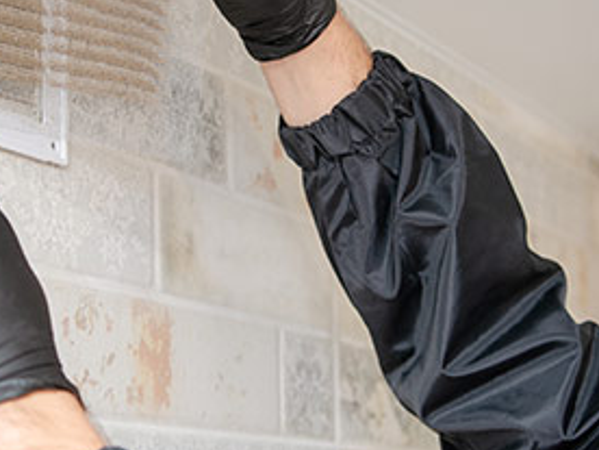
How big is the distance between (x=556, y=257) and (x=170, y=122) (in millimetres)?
1061

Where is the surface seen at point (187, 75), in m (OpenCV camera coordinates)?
(-0.11, -0.15, 1.51)

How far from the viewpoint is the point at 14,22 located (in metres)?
1.18

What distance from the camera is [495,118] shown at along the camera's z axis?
87.4 inches

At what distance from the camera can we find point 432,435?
6.78 feet

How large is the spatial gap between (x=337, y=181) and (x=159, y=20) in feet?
0.69

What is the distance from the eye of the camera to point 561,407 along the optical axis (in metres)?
1.40

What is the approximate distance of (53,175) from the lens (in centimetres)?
128

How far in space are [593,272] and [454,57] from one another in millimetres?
615

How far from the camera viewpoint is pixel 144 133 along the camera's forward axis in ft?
4.70

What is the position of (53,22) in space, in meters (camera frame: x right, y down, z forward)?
(-0.19, -0.16, 1.21)

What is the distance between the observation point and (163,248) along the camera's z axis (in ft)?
4.72

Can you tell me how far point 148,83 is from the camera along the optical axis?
1350 mm

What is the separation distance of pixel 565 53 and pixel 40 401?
4.13 ft

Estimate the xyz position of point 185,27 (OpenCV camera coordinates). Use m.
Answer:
(-0.11, -0.19, 1.52)

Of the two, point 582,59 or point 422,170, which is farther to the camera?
point 582,59

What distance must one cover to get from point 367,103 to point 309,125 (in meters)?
0.06

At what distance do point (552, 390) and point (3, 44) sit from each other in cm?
58

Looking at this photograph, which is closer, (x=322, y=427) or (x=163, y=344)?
(x=163, y=344)

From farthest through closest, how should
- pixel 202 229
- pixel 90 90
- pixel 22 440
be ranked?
pixel 202 229 > pixel 90 90 > pixel 22 440

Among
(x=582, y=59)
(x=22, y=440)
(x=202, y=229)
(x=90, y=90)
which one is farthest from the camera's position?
(x=582, y=59)

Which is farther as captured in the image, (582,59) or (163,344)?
(582,59)

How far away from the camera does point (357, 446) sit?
181 centimetres
